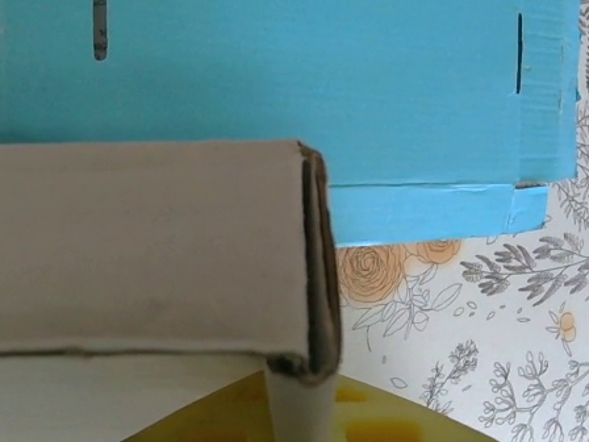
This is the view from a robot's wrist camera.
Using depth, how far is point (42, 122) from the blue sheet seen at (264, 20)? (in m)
0.087 m.
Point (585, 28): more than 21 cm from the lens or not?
Yes.
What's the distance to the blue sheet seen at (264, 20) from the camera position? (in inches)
7.5 in.
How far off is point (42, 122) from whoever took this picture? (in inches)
6.4 in.
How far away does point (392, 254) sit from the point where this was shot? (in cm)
24.2 cm.
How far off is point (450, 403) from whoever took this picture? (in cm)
26.1 cm.
